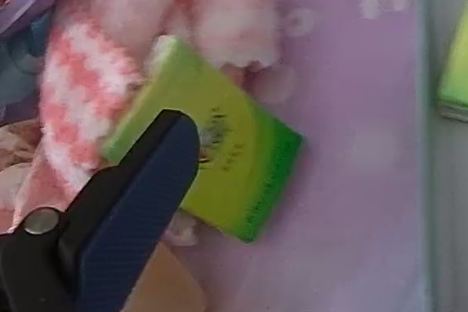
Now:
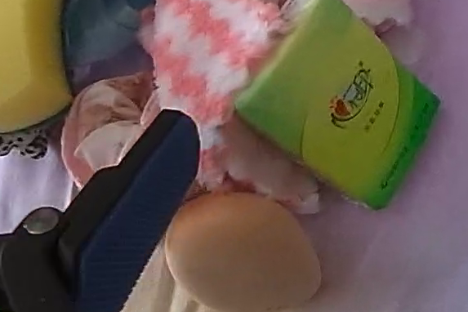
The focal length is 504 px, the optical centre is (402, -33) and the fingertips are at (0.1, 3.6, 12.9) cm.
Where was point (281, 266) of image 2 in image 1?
[166, 294]
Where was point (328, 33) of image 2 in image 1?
[179, 83]
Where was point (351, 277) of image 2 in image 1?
[232, 304]
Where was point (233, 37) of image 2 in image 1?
[101, 87]
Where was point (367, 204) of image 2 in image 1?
[238, 237]
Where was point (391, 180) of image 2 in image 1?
[257, 214]
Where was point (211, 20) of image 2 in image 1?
[85, 71]
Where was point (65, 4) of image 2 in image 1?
out of view
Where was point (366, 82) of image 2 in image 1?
[221, 126]
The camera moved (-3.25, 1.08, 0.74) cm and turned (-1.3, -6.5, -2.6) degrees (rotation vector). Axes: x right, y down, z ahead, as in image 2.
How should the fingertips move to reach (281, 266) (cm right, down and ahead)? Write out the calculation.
Match in image 1: (166, 294)
Lens distortion: too large to triangulate
Depth by eye ≈ 12.8 cm
Right of the camera ≈ -3.6 cm
Down from the camera ≈ 8.9 cm
From the fingertips = (right, down, depth) - fingertips = (-3.6, 8.9, 12.8) - (0.1, 3.6, 12.9) = (-3.7, 5.3, -0.1) cm
Would the fingertips close on that exact spot? no
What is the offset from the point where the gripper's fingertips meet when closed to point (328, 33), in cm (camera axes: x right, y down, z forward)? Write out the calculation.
Match in image 1: (179, 83)
Lens distortion: too large to triangulate
Depth by eye ≈ 14.4 cm
Right of the camera = (x - centre x) * depth / focal length = (328 - 402) * 14.4 / 504 = -2.1 cm
Down from the camera = (y - centre y) * depth / focal length = (33 - (-33)) * 14.4 / 504 = 1.9 cm
From the fingertips = (right, down, depth) - fingertips = (-2.1, 1.9, 14.4) - (0.1, 3.6, 12.9) = (-2.2, -1.7, 1.5) cm
Would the fingertips close on that exact spot? no
